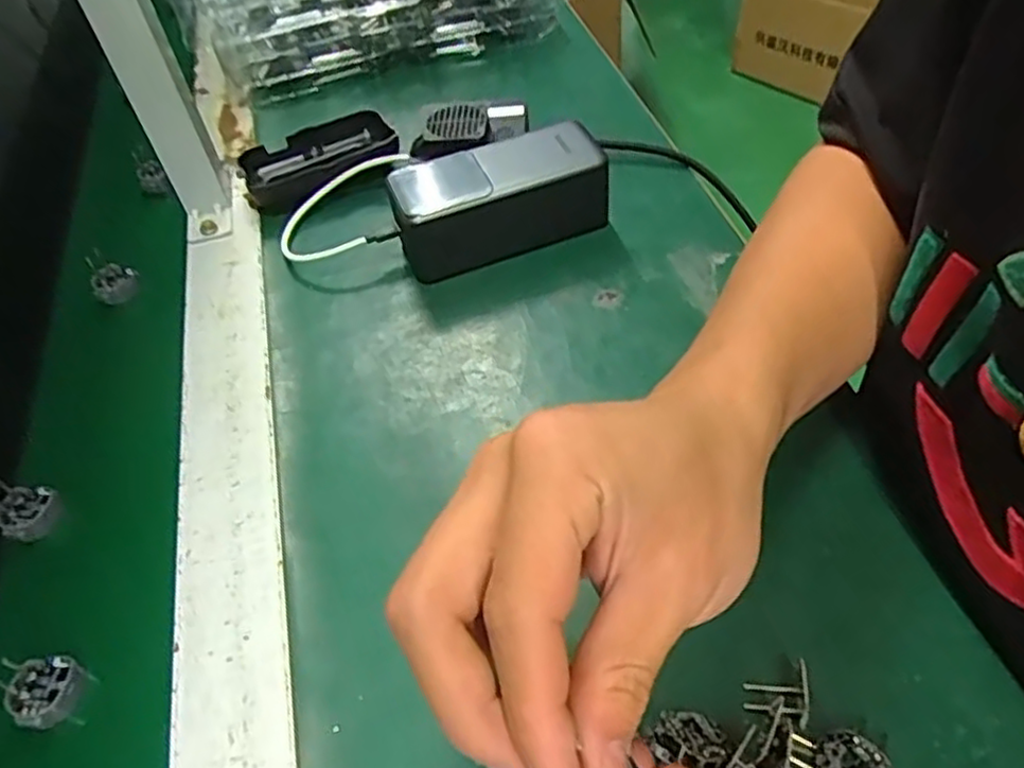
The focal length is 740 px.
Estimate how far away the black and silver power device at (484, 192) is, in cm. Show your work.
Edge pixels: (396, 225), (608, 164)
Physical size ≈ 13.7 cm
Apparent size = sqrt((608 - 396)^2 + (225 - 164)^2) = 221 px
Depth = focal length * physical size / apparent size = 740 * 13.7 / 221 = 45.9 cm
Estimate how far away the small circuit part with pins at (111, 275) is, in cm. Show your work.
Edge pixels: (84, 259), (138, 287)
Physical size ≈ 4.0 cm
Apparent size = sqrt((138 - 84)^2 + (287 - 259)^2) = 61 px
Depth = focal length * physical size / apparent size = 740 * 4.0 / 61 = 48.5 cm
